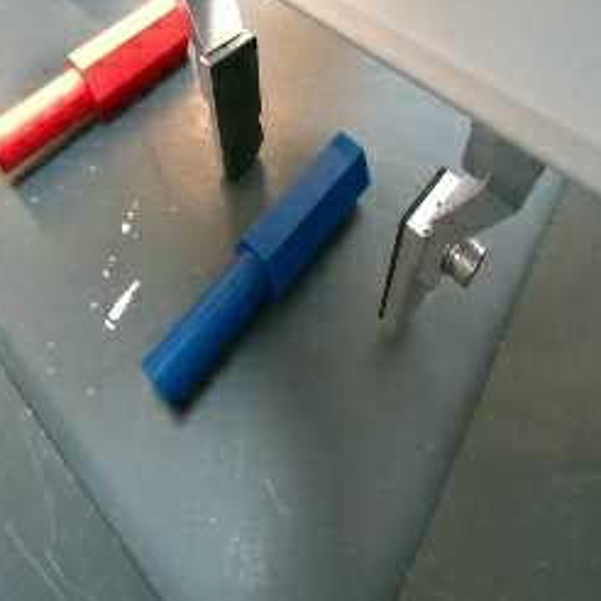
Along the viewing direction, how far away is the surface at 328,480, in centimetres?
12
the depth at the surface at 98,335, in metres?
0.14
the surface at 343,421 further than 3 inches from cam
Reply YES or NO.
YES.
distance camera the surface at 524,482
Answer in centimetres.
10
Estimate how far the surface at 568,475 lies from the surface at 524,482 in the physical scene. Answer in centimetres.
1
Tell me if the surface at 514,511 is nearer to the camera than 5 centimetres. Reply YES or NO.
NO.
